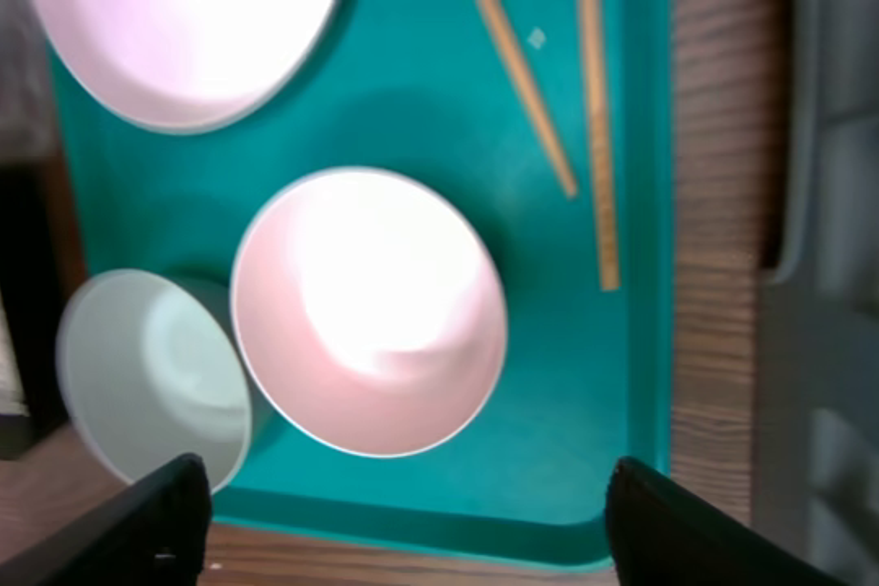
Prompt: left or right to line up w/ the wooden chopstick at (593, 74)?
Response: right

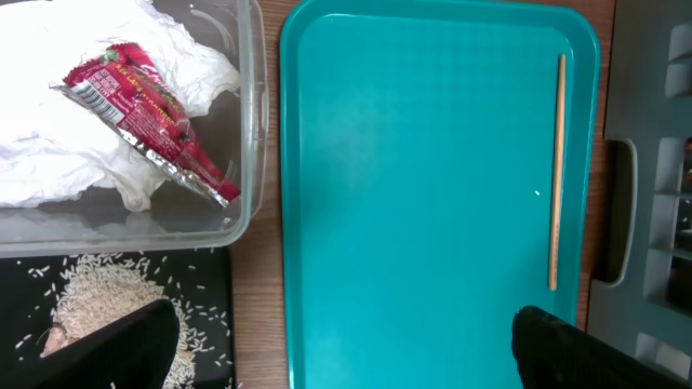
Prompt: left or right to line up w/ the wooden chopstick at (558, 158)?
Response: right

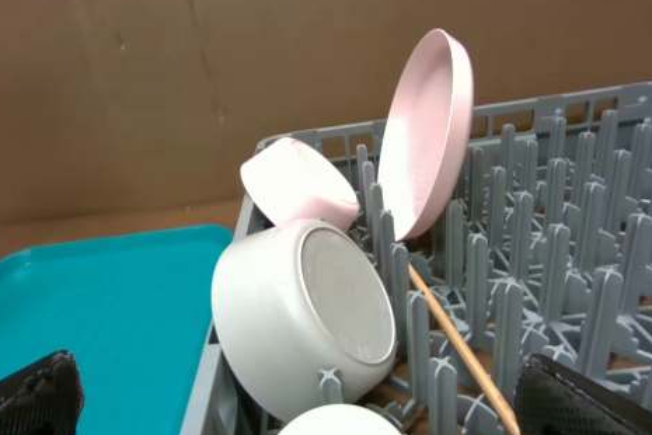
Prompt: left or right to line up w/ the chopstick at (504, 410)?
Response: right

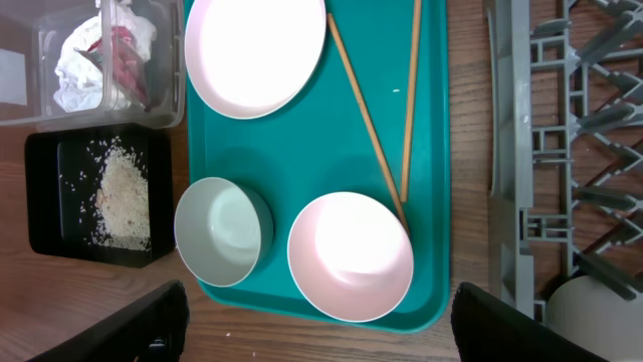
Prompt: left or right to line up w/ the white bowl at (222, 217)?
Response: left

